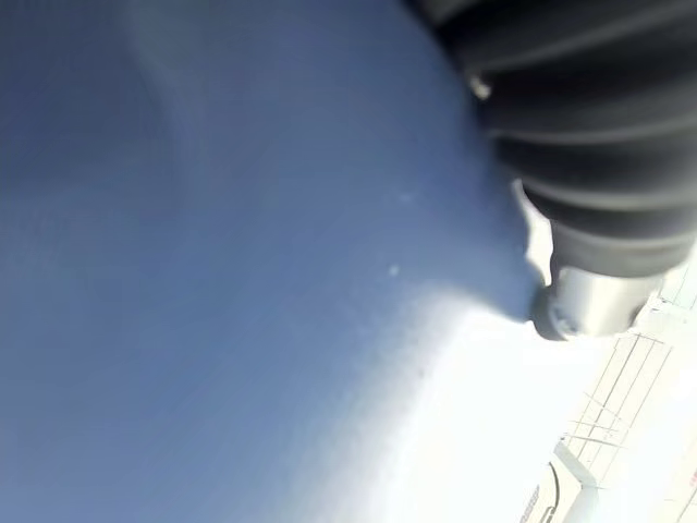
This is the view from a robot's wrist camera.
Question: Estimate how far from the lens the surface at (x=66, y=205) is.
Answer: 56 mm from the camera.

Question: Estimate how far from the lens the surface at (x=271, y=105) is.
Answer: 64 mm from the camera.

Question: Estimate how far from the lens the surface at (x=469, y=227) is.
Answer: 89 mm from the camera.

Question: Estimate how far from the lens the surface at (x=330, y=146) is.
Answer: 70 mm from the camera.

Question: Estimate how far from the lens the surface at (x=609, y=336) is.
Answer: 107 mm from the camera.

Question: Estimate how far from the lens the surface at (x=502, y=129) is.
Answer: 77 mm from the camera.

